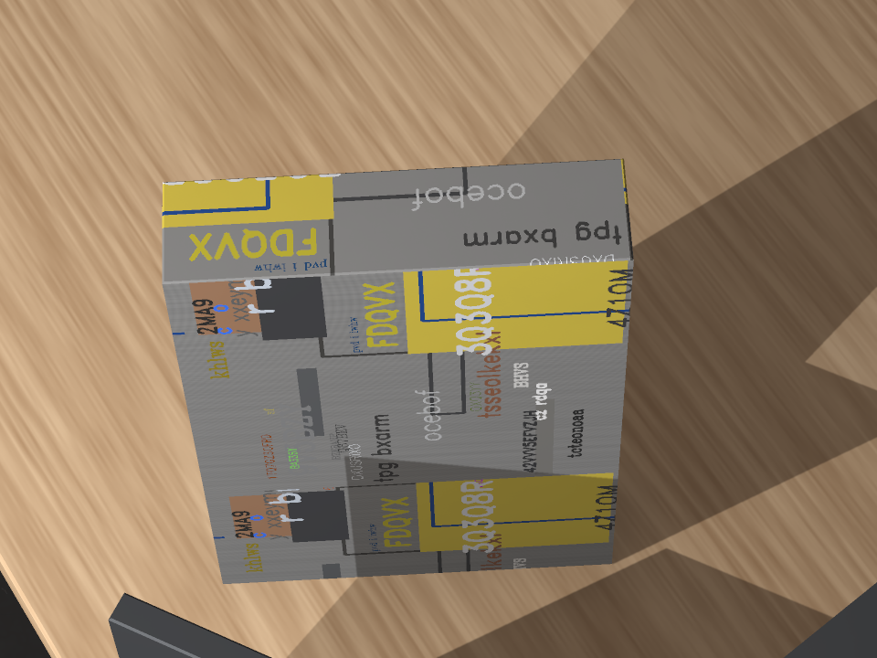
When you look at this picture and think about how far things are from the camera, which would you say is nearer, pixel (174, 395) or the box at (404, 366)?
box at (404, 366)
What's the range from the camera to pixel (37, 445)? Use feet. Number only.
4.9
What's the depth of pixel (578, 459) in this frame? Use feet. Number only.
4.4
